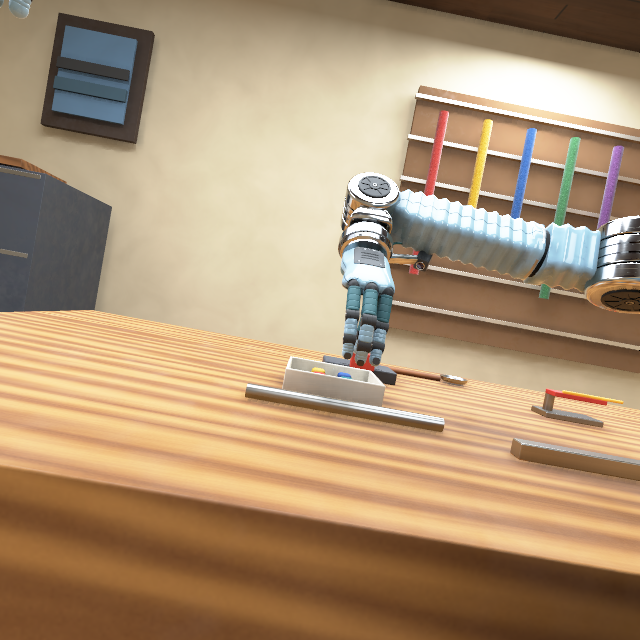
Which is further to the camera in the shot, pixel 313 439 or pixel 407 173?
pixel 407 173

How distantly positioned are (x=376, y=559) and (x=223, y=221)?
2644 mm

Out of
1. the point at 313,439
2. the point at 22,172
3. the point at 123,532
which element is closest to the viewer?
the point at 123,532

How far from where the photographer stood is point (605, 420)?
834mm

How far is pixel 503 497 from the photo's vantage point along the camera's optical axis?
1.056ft

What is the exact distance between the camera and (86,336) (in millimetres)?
695

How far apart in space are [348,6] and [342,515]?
10.364ft

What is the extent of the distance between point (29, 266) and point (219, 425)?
200.9cm

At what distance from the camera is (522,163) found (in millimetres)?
2540

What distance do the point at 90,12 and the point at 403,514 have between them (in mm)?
3395

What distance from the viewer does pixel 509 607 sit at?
0.791 ft

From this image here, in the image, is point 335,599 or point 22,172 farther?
point 22,172

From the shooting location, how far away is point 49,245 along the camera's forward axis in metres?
2.05

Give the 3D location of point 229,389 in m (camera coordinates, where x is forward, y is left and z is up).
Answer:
(0.508, 0.104, -0.080)

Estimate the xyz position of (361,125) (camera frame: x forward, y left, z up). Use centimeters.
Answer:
(270.2, -25.4, 119.1)

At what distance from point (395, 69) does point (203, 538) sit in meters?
3.01

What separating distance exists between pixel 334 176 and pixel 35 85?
6.148 feet

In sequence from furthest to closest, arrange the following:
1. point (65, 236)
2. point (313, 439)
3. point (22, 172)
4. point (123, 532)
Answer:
point (65, 236)
point (22, 172)
point (313, 439)
point (123, 532)

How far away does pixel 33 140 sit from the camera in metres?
2.66

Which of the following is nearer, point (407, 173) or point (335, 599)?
point (335, 599)

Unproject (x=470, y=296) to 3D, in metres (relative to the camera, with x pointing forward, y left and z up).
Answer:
(2.672, -0.911, 0.142)

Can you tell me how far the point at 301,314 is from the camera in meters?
2.73

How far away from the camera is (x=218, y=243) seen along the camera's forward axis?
2706 mm
